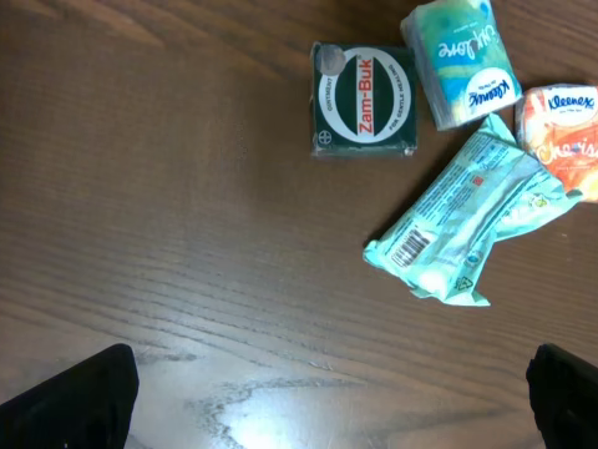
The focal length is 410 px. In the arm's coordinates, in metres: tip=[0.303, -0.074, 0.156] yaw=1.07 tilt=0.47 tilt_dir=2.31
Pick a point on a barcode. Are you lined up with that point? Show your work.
Barcode: pixel (417, 242)
Where the gripper would land: (286, 275)
Error right in the image ≈ 0.077 m
Error up in the image ≈ 0.024 m
Image right, in the arm's axes = (cos(yaw), sin(yaw)) = (cos(1.07), sin(1.07)) = (0.480, 0.877)
Image up, in the arm's axes = (-sin(yaw), cos(yaw)) = (-0.877, 0.480)
Move = error right · image right + error up · image up = 0.077 · (0.480, 0.877) + 0.024 · (-0.877, 0.480) = (0.016, 0.079) m
New position = tip + move = (0.303, -0.074) + (0.016, 0.079) = (0.319, 0.005) m
Length of the move = √(0.016² + 0.079²) = 0.081 m
Lined up (within 0.02 m)? 0.081 ≥ 0.02, so no
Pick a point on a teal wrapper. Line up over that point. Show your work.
Teal wrapper: pixel (495, 197)
Where the gripper would land: (286, 275)
Error right in the image ≈ 0.122 m
Error up in the image ≈ 0.051 m
Image right, in the arm's axes = (cos(yaw), sin(yaw)) = (cos(1.07), sin(1.07)) = (0.480, 0.877)
Image up, in the arm's axes = (-sin(yaw), cos(yaw)) = (-0.877, 0.480)
Move = error right · image right + error up · image up = 0.122 · (0.480, 0.877) + 0.051 · (-0.877, 0.480) = (0.014, 0.131) m
New position = tip + move = (0.303, -0.074) + (0.014, 0.131) = (0.317, 0.057) m
Length of the move = √(0.014² + 0.131²) = 0.132 m
Lined up already (within 0.02 m)? 0.132 ≥ 0.02, so no
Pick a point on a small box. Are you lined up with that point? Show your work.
Small box: pixel (365, 74)
Where the gripper would land: (286, 275)
Error right in the image ≈ 0.044 m
Error up in the image ≈ 0.122 m
Image right, in the arm's axes = (cos(yaw), sin(yaw)) = (cos(1.07), sin(1.07)) = (0.480, 0.877)
Image up, in the arm's axes = (-sin(yaw), cos(yaw)) = (-0.877, 0.480)
Move = error right · image right + error up · image up = 0.044 · (0.480, 0.877) + 0.122 · (-0.877, 0.480) = (-0.086, 0.097) m
New position = tip + move = (0.303, -0.074) + (-0.086, 0.097) = (0.217, 0.023) m
Length of the move = √((-0.086)² + 0.097²) = 0.130 m
Lined up (within 0.02 m)? 0.130 ≥ 0.02, so no
